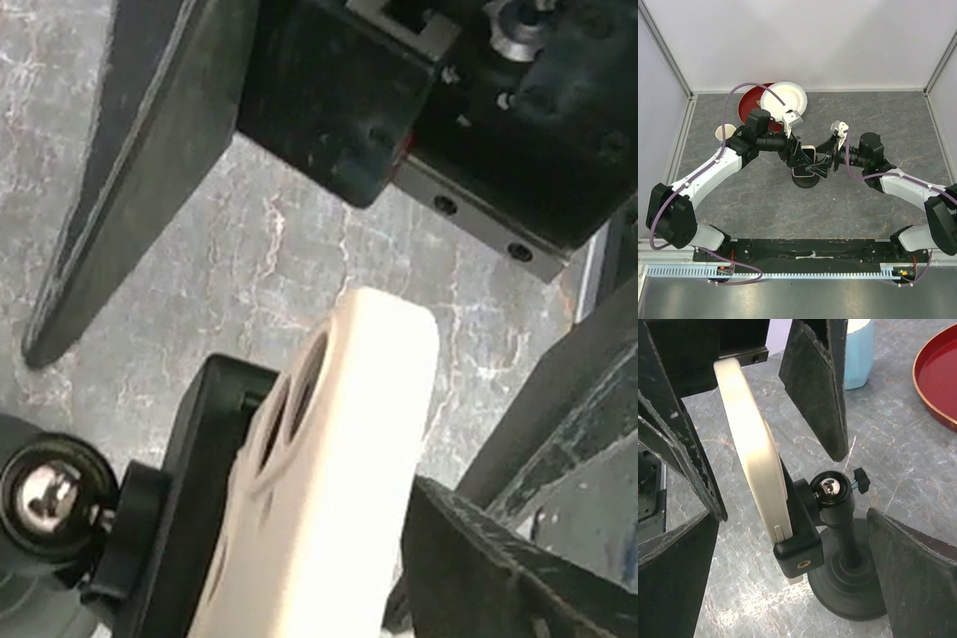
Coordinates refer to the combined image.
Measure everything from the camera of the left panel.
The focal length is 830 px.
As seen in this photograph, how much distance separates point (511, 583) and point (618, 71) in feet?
0.288

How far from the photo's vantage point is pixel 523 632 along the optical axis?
0.094 metres

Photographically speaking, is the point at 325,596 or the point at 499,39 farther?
the point at 499,39

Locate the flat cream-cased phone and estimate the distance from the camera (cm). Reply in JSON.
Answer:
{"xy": [297, 581], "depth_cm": 9.0}

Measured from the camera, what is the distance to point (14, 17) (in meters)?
0.387

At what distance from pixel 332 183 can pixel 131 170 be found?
5.9 cm

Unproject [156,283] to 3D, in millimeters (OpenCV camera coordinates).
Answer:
(-74, -16, 375)

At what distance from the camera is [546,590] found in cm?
9.5

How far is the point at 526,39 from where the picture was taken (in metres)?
0.162

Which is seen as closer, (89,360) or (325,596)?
(325,596)

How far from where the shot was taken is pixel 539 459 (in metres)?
0.147

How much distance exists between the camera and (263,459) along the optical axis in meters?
0.122

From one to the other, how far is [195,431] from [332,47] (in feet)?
0.262

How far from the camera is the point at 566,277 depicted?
49.9 cm

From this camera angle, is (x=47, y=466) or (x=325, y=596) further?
(x=47, y=466)

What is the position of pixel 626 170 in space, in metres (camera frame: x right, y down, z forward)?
(0.053, -0.026, 0.157)

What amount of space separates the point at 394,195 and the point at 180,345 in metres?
0.155

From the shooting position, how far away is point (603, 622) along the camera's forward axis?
3.39 inches
